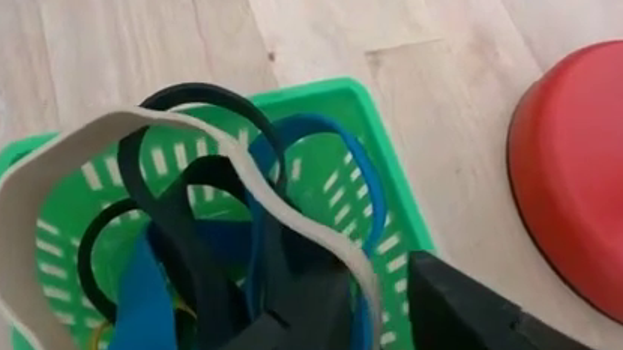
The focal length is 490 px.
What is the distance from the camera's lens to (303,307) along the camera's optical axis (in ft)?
0.246

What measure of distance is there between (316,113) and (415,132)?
0.264 ft

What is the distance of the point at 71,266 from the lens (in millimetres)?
153

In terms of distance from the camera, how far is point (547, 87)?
22.2cm

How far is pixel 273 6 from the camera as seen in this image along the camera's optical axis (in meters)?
0.243

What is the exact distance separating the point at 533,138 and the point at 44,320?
0.197m

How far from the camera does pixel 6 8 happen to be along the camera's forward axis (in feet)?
0.718

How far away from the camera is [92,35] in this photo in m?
0.220

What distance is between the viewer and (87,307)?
153 mm

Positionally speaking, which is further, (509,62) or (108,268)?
(509,62)

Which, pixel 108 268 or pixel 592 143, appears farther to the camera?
pixel 592 143

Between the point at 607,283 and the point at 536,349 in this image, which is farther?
the point at 607,283

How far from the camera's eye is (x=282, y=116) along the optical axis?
0.533ft

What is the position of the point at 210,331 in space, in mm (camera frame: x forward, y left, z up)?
(125, 26, -41)

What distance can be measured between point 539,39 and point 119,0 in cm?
21.9

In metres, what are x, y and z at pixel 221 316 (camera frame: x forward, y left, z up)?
(0.127, 0.024, -0.037)

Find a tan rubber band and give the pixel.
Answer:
(42, 184)

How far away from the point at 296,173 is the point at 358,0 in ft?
0.375
